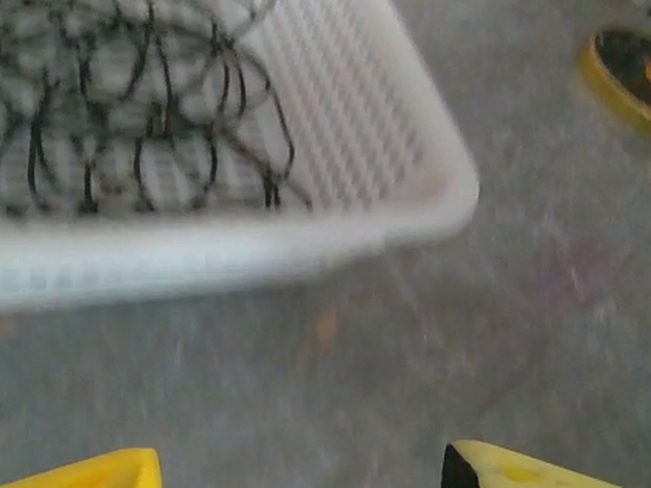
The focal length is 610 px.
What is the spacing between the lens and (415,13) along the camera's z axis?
0.56 m

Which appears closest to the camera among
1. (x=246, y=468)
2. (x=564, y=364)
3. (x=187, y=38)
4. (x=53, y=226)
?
(x=246, y=468)

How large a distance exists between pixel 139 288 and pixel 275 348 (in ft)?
0.25

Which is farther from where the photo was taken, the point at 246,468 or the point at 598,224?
the point at 598,224

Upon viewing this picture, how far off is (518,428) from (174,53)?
0.31 metres

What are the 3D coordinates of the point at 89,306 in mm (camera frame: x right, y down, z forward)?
(-116, 31, 293)

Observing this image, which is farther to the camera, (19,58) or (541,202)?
(541,202)

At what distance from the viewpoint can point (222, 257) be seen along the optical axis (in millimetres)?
216

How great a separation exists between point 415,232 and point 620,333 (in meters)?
0.23

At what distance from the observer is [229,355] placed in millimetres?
306

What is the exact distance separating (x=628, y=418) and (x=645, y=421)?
0.01 m

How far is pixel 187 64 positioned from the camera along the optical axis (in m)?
0.40

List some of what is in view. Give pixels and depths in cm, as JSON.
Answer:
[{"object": "white basket", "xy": [423, 173], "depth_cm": 29.6}]

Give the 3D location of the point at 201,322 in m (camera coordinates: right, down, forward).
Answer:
(-0.064, 0.040, 0.310)

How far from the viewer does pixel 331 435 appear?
0.30m

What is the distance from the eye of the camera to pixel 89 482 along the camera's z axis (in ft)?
0.25

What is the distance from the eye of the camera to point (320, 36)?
0.38m

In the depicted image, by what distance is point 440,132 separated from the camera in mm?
295
